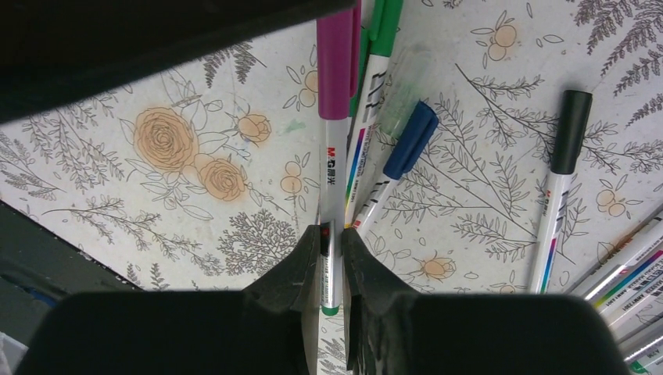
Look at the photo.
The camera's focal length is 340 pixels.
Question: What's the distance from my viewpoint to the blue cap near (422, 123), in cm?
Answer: 16.9

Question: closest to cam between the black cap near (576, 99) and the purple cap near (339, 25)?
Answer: purple cap

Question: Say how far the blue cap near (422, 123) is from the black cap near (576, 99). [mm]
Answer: 71

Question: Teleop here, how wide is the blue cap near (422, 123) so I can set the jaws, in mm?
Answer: 13

